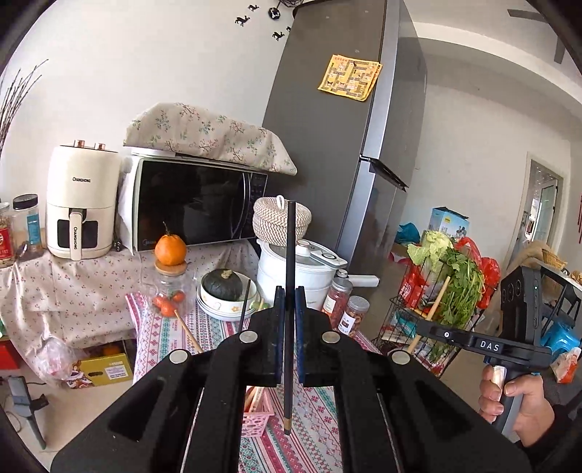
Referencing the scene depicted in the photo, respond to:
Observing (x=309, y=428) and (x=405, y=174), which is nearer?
(x=309, y=428)

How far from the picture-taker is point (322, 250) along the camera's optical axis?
25.98 inches

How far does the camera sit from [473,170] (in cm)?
208.9

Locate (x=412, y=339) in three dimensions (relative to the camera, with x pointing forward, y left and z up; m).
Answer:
(0.573, -0.378, -0.315)

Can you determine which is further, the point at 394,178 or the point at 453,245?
the point at 394,178

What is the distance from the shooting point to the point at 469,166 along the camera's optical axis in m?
2.12

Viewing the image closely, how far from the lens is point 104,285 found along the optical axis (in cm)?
45.2

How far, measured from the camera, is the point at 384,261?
141.6 centimetres

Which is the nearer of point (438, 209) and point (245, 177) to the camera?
point (245, 177)

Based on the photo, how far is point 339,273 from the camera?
2.326 ft

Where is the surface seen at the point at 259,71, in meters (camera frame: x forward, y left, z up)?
(0.878, 0.155, 0.822)

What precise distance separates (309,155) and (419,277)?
2.019ft

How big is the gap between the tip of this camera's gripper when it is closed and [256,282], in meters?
0.53

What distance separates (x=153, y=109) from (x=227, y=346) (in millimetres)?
530

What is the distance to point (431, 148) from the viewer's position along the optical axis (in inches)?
95.59

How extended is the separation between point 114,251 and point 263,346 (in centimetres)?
65.7

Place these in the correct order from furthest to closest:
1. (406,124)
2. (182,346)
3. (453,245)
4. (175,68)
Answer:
(406,124) > (175,68) > (453,245) > (182,346)

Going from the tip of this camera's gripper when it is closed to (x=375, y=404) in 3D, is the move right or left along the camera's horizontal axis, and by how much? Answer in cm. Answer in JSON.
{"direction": "right", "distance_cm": 2.3}

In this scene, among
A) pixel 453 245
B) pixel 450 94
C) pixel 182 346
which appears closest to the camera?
pixel 182 346

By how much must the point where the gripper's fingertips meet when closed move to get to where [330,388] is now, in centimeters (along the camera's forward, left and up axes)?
(26.2, -8.3, -28.5)

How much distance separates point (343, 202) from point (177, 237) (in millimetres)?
574

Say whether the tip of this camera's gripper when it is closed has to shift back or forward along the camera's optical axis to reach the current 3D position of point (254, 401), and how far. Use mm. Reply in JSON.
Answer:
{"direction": "forward", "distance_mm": 124}

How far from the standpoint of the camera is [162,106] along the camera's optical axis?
1.289 ft

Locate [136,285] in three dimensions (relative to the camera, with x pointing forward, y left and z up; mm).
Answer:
(543, 460, -142)

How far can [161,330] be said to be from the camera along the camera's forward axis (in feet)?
1.39

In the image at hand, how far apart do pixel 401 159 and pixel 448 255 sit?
0.65 meters

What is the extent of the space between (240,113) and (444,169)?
8.865 feet
